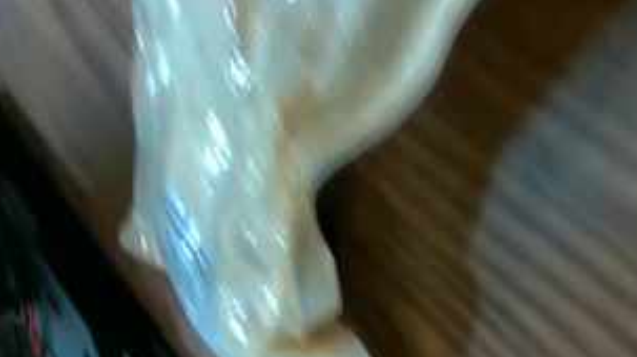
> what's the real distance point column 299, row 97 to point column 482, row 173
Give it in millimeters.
45 mm
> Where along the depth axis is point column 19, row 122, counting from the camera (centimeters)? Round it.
39 cm
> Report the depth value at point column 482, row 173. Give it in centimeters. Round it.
15 cm
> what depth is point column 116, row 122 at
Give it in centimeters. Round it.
29 cm
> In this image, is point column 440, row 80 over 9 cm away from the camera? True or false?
true
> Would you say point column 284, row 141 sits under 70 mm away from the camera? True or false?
false
